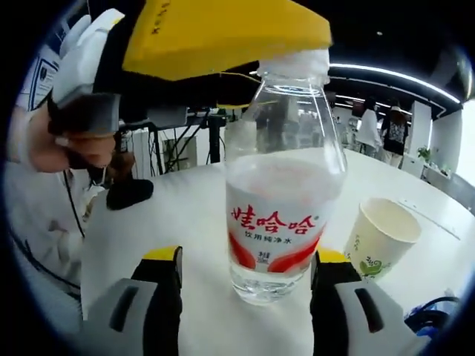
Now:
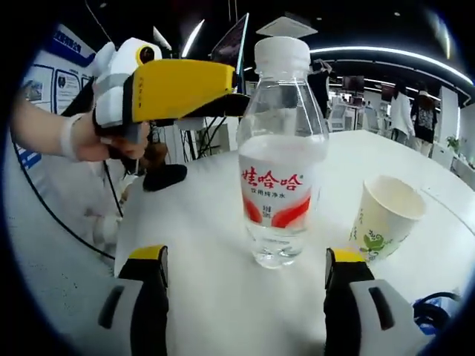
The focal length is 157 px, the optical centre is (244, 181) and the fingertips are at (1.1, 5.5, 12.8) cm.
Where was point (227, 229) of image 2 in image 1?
[204, 260]
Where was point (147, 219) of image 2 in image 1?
[113, 243]
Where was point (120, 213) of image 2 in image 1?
[81, 232]
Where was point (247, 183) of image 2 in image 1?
[239, 225]
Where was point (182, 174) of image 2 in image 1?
[149, 191]
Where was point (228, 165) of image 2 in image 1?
[199, 184]
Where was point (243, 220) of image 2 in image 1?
[226, 258]
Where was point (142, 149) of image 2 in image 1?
[109, 153]
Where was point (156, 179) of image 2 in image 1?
[121, 196]
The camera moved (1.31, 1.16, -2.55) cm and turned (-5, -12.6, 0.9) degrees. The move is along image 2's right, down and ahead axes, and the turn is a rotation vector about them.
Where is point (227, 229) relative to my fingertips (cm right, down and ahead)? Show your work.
Same point in image 1: (204, 260)
Lens distortion: too large to triangulate
Depth ≈ 18.3 cm
Right of the camera ≈ -2.0 cm
Down from the camera ≈ 5.8 cm
Offset = (right, down, depth) - fingertips = (-2.0, 5.8, 18.3) - (1.1, 5.5, 12.8) = (-3.1, 0.3, 5.5) cm
Between the fingers? no
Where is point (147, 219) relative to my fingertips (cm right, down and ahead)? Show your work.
Same point in image 1: (113, 243)
Lens distortion: too large to triangulate
Depth ≈ 20.1 cm
Right of the camera ≈ -14.7 cm
Down from the camera ≈ 5.7 cm
Offset = (right, down, depth) - fingertips = (-14.7, 5.7, 20.1) - (1.1, 5.5, 12.8) = (-15.8, 0.2, 7.3) cm
Between the fingers? no
